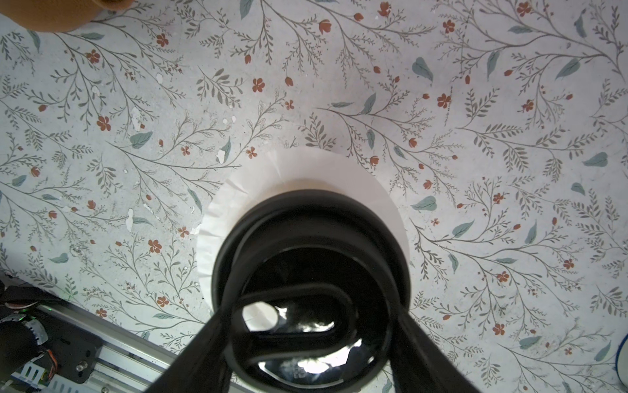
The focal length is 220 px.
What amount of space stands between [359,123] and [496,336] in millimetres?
358

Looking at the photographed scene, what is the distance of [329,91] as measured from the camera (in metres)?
0.284

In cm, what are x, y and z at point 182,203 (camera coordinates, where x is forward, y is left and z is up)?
(30.3, 17.8, -1.5)

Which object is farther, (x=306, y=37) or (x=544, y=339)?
(x=544, y=339)

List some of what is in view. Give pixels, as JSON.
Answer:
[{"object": "black plastic lid", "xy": [306, 221]}, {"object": "round white leak-proof paper", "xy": [306, 171]}]

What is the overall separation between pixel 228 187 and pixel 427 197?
272 mm

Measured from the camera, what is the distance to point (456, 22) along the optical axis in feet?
0.895

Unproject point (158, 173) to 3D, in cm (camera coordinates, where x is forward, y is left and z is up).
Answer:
(29.8, 20.8, 2.4)

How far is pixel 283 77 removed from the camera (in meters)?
0.283

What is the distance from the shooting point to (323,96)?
285 millimetres

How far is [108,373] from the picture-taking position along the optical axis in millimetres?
337

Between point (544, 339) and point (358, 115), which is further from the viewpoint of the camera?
point (544, 339)

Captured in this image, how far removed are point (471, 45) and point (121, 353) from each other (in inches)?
25.07

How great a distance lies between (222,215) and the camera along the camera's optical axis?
0.127m

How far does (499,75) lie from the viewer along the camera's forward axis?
0.919 feet

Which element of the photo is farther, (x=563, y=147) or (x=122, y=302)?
(x=122, y=302)

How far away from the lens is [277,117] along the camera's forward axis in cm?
28.9

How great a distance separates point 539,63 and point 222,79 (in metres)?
0.405
